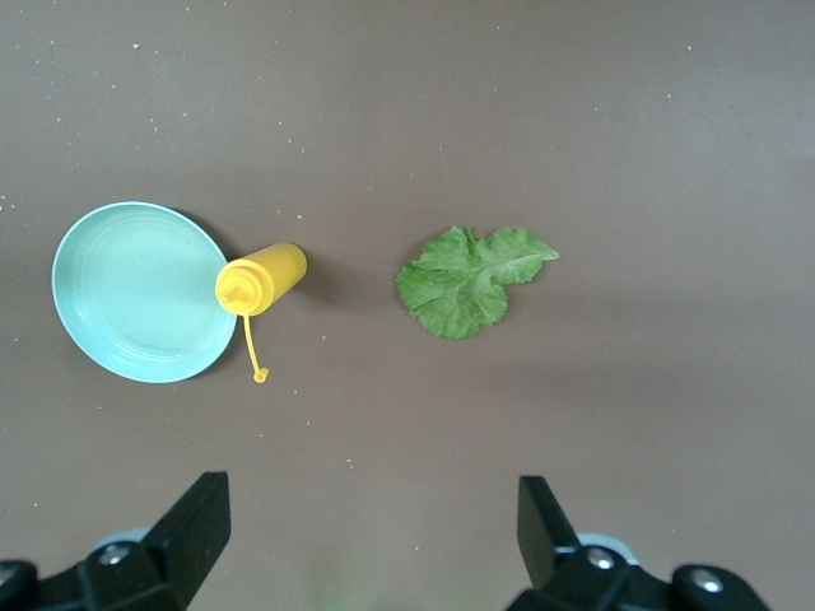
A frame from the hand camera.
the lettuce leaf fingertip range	38.2 centimeters
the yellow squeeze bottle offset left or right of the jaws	Left by 11.3 centimeters
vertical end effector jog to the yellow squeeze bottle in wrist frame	Up by 5.3 centimeters
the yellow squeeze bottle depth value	38.6 centimeters
